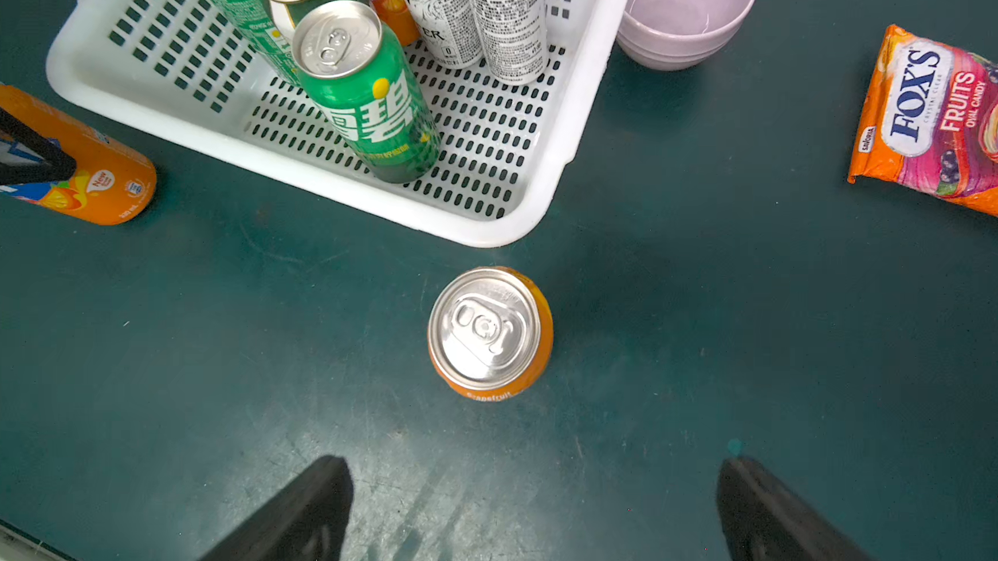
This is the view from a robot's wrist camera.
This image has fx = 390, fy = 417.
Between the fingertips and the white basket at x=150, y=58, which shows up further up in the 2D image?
the white basket at x=150, y=58
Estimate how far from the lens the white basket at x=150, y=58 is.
29.5 centimeters
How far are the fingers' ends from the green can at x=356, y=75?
22.5 centimeters
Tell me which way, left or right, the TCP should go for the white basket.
left
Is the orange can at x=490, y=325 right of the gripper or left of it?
left
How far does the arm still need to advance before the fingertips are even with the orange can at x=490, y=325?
9.3 centimeters
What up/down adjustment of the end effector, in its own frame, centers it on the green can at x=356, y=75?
up 7.9 centimeters
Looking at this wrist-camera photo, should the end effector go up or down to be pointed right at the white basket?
up
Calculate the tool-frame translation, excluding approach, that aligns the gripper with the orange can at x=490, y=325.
left 1.8 centimeters / down 2.2 centimeters
